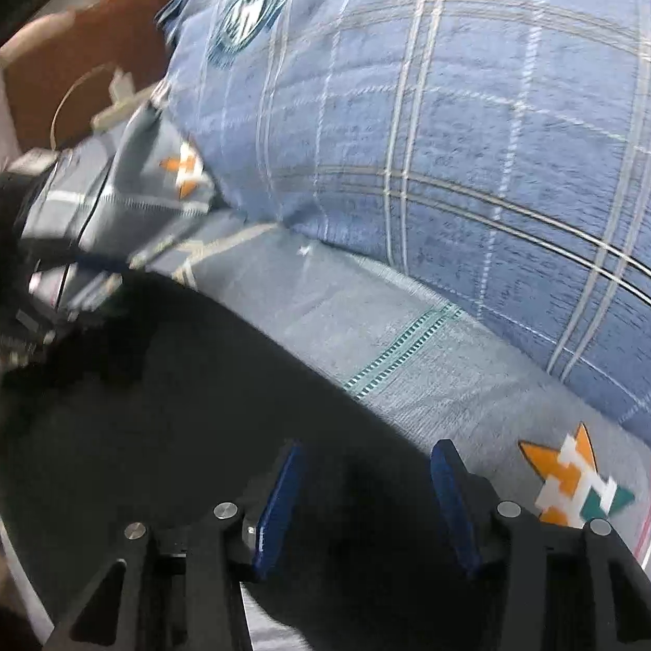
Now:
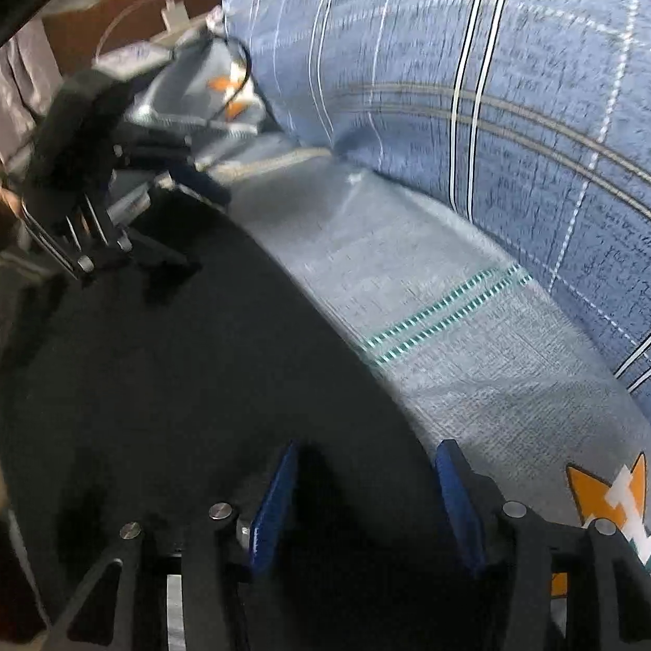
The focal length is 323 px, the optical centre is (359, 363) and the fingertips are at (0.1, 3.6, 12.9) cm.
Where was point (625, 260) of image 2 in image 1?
[532, 282]
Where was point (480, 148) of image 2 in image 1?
[410, 216]
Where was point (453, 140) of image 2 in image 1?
[387, 211]
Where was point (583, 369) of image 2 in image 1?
[517, 371]
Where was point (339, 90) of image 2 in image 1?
[286, 171]
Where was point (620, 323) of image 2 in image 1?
[539, 330]
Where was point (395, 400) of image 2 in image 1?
[377, 421]
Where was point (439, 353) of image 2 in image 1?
[403, 382]
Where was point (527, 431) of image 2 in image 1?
[481, 425]
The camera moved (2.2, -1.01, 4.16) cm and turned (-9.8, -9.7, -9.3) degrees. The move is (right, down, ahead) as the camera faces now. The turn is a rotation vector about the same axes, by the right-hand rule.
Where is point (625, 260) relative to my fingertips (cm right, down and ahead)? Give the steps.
In image 1: (532, 282)
Lens distortion: too large to triangulate
Depth by eye ~ 11.4 cm
Right of the camera ~ 13.3 cm
Down from the camera ~ -5.2 cm
Offset = (right, down, depth) - fingertips = (13.3, -5.2, 11.4) - (0.1, 3.6, 12.9) = (13.2, -8.8, -1.5) cm
Would closing now pinch that exact spot? no
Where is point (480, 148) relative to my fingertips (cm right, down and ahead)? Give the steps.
In image 1: (410, 216)
Lens distortion: too large to triangulate
Depth by eye ~ 14.5 cm
Right of the camera ~ 6.9 cm
Down from the camera ~ -12.4 cm
Offset = (right, down, depth) - fingertips = (6.9, -12.4, 14.5) - (0.1, 3.6, 12.9) = (6.8, -16.0, 1.6) cm
Would closing now pinch that exact spot? no
